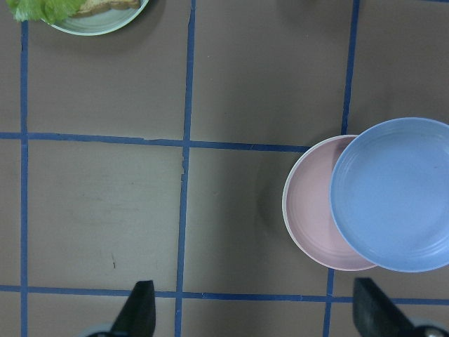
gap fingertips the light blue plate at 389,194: 401 millimeters
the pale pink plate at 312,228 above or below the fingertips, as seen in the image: above
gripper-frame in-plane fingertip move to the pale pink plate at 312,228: right: 122 millimeters, down: 71 millimeters
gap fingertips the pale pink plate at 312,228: 370 millimeters
